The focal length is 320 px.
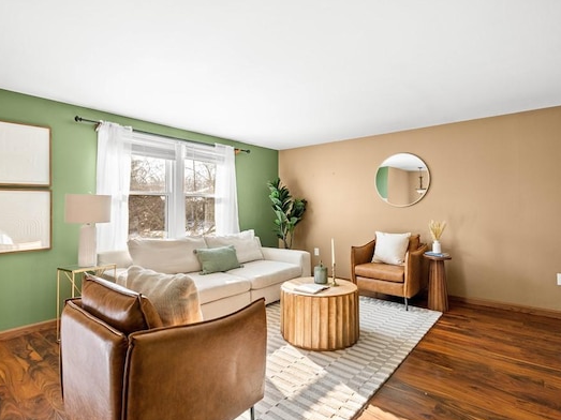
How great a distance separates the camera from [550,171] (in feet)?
11.3

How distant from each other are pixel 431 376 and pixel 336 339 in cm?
71

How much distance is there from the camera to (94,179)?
342 centimetres

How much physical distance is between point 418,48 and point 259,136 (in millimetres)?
2787

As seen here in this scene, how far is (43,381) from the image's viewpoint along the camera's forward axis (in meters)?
2.17

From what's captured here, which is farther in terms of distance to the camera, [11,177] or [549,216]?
[549,216]

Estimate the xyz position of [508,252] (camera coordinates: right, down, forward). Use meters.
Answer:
(2.61, 0.48, 3.69)

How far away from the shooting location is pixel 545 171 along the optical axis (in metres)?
3.47

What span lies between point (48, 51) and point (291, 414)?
2.80m

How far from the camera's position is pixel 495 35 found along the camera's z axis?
203 centimetres

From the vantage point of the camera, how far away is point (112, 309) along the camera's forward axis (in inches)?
55.1

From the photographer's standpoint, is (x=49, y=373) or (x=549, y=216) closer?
(x=49, y=373)

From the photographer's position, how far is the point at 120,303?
138 cm

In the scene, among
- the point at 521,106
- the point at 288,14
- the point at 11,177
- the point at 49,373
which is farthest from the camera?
the point at 521,106

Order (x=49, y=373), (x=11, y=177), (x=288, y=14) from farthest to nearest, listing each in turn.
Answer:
(x=11, y=177) > (x=49, y=373) > (x=288, y=14)

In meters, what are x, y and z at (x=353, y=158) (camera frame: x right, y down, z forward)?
(1.10, -0.79, 4.88)

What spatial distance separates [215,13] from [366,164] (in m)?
3.40

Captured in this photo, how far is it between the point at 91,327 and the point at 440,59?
269cm

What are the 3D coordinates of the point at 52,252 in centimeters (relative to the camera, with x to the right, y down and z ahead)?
(-221, 41, 311)

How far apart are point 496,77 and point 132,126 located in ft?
12.0

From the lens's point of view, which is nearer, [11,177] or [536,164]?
[11,177]

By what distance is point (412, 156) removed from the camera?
434cm

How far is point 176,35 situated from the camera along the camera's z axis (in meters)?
2.00
